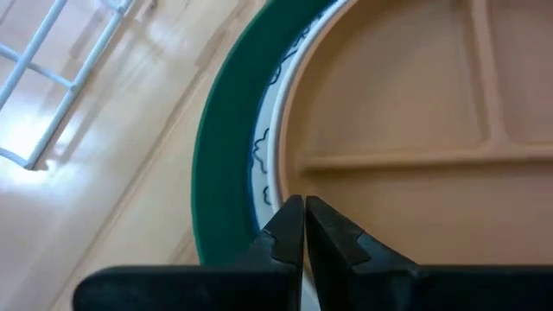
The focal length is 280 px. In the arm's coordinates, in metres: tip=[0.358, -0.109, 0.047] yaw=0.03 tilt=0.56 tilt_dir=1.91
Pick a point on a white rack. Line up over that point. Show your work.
White rack: pixel (22, 59)
Where the gripper would land: (315, 207)
Error right in the image ≈ -0.200 m
Error up in the image ≈ 0.103 m
Image right, in the arm's axes = (cos(yaw), sin(yaw)) = (cos(0.03), sin(0.03)) = (1.000, 0.030)
Image up, in the arm's axes = (-sin(yaw), cos(yaw)) = (-0.030, 1.000)
Move = error right * image right + error up * image up = -0.200 * (1.000, 0.030) + 0.103 * (-0.030, 1.000) = (-0.203, 0.097) m
New position = tip + move = (0.358, -0.109) + (-0.203, 0.097) = (0.155, -0.012) m
Length of the move = sqrt((-0.203)^2 + 0.097^2) = 0.225 m
Lined up already (within 0.02 m)? 0.225 >= 0.02, so no
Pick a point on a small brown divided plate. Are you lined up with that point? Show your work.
Small brown divided plate: pixel (416, 136)
Where the gripper would land: (315, 207)
Error right in the image ≈ 0.050 m
Error up in the image ≈ 0.033 m
Image right, in the arm's axes = (cos(yaw), sin(yaw)) = (cos(0.03), sin(0.03)) = (1.000, 0.030)
Image up, in the arm's axes = (-sin(yaw), cos(yaw)) = (-0.030, 1.000)
Move = error right * image right + error up * image up = 0.050 * (1.000, 0.030) + 0.033 * (-0.030, 1.000) = (0.049, 0.035) m
New position = tip + move = (0.358, -0.109) + (0.049, 0.035) = (0.407, -0.074) m
Length of the move = sqrt(0.049^2 + 0.035^2) = 0.060 m
Lined up (within 0.02 m)? 0.060 >= 0.02, so no
